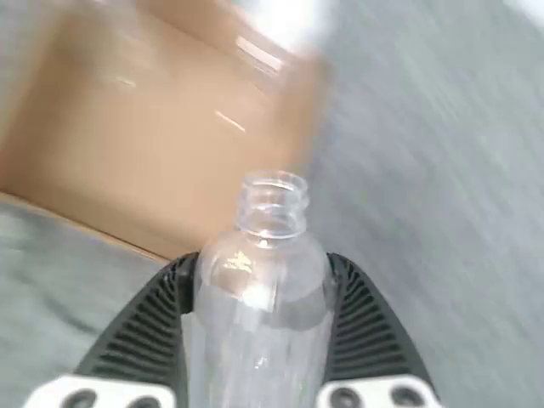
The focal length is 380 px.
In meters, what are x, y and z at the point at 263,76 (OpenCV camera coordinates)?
(-0.012, -0.094, 0.280)

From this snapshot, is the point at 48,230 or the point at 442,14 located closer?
the point at 48,230

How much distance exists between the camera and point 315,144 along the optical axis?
28.3 cm

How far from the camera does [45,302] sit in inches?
9.22

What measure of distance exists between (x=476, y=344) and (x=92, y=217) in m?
0.29

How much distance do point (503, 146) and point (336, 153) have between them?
0.513 feet

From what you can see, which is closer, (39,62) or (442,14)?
(39,62)

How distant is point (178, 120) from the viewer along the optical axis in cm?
26.7

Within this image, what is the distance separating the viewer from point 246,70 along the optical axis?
278mm

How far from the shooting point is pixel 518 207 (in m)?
0.32

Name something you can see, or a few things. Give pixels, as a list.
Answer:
- clear plastic open-necked bottle (264, 281)

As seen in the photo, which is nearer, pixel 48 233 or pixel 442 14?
pixel 48 233

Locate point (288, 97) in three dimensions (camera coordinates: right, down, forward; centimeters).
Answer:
(0.7, -7.9, 28.2)

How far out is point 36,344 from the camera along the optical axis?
0.23 meters

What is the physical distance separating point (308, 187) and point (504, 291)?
17.9 centimetres

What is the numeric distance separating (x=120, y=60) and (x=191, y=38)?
51 mm

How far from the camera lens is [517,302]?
0.31 m

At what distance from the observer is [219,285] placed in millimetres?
120
